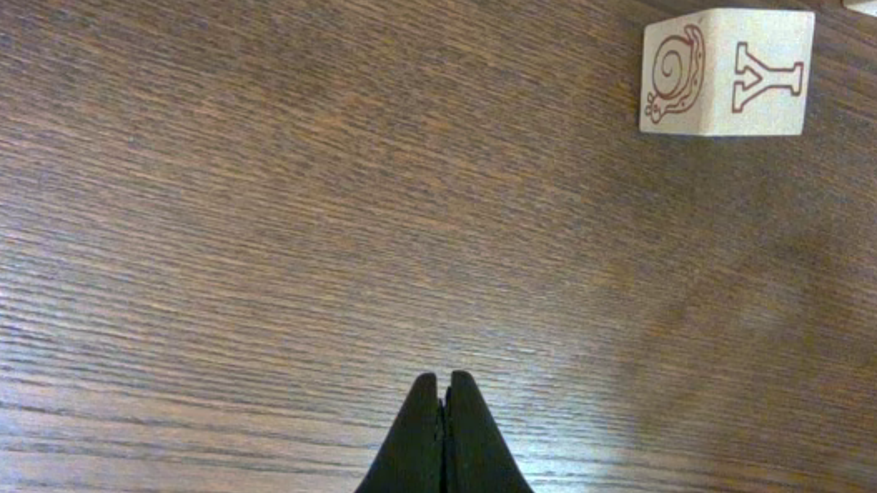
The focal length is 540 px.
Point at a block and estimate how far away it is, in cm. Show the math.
Position in the image: (726, 54)
Edge pixels: (724, 136), (729, 9)
Span in pixels = √((729 - 724)² + (136 - 9)²) = 127 px
Real span ≈ 3.0 cm
Depth = focal length · real span / span in pixels = 540 · 3.0 / 127 = 12.8 cm
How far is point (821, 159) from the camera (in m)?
0.176
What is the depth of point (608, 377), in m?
0.174
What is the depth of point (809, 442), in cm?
19.6
